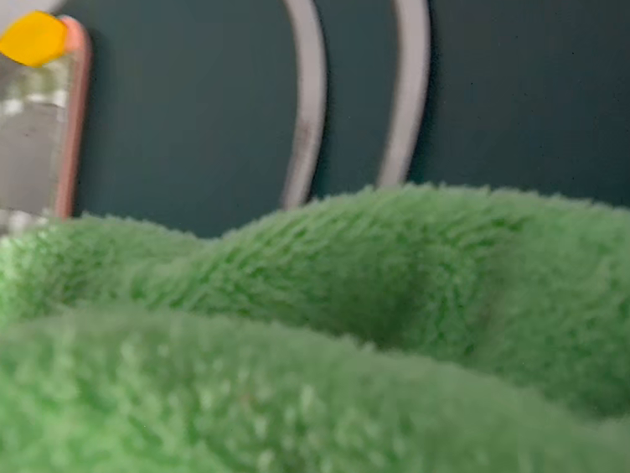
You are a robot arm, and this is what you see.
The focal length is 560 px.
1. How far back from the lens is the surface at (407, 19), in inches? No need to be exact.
12 inches.
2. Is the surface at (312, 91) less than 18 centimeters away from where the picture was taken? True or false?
False.
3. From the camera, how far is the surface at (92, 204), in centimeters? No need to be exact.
46 centimeters.
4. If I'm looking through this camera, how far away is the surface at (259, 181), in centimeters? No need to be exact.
35 centimeters.
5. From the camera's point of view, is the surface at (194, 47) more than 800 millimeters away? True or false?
False.
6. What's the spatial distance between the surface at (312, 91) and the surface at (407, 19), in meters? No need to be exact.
0.06 meters.
